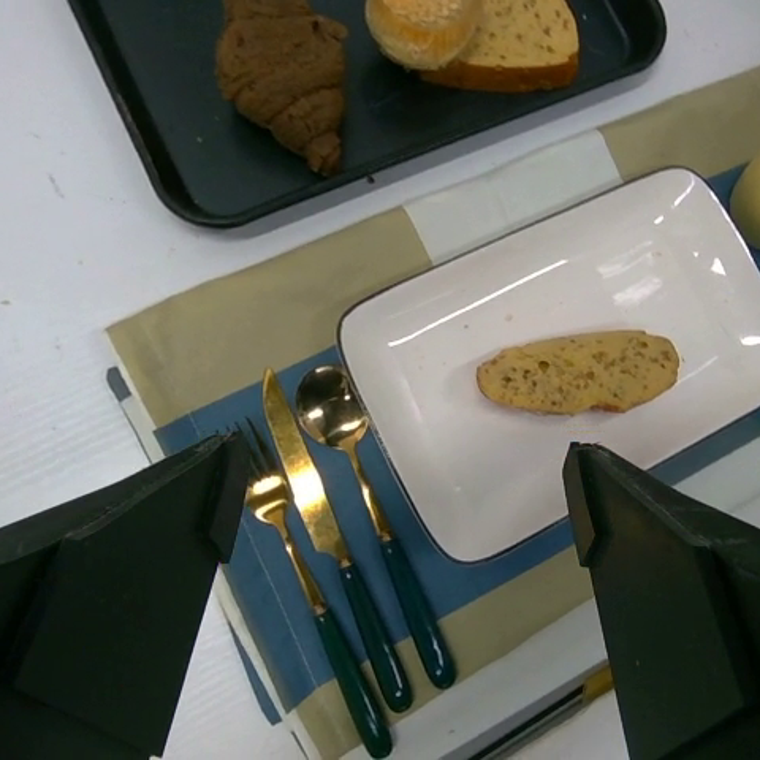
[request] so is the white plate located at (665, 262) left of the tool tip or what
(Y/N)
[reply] N
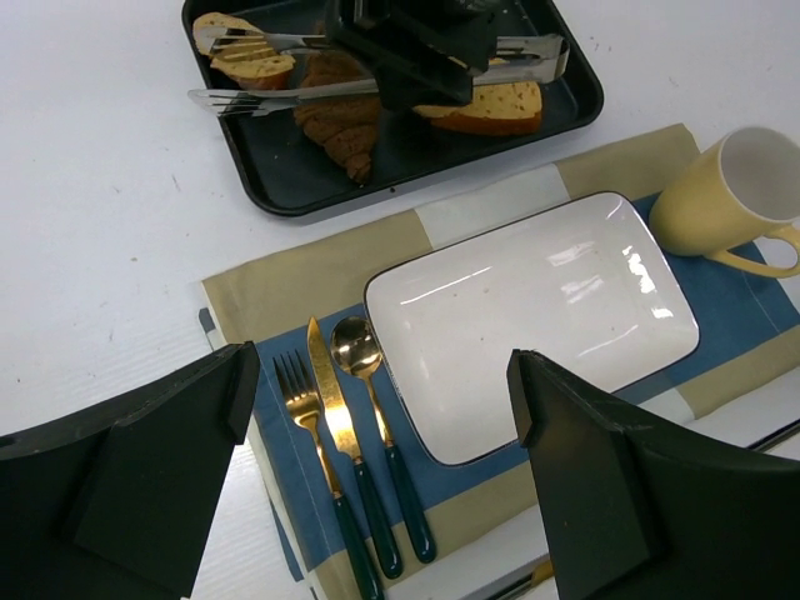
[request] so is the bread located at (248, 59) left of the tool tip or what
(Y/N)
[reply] Y
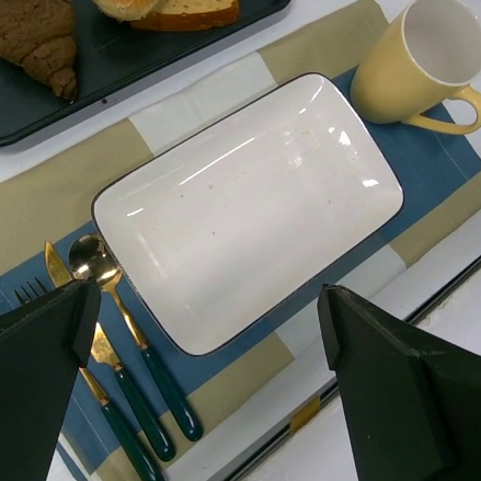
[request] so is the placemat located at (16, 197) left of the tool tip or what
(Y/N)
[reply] Y
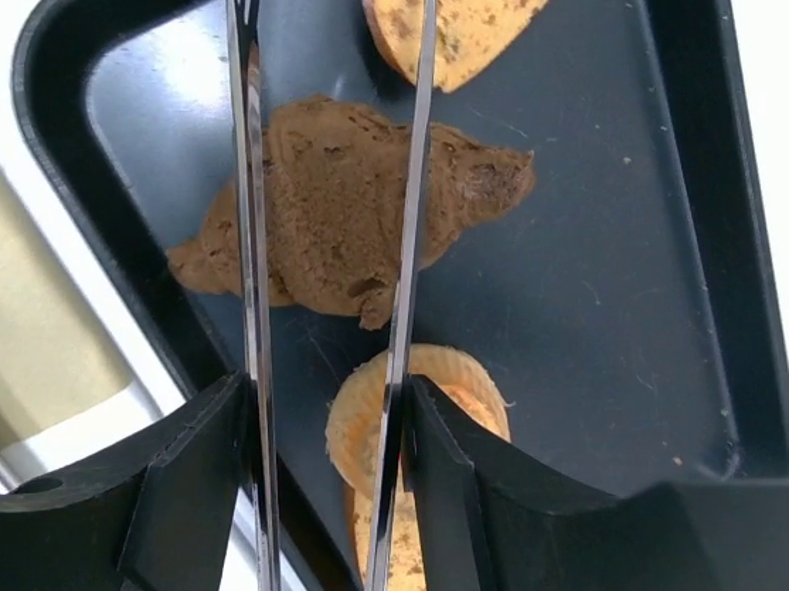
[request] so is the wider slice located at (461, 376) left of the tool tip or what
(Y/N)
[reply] N
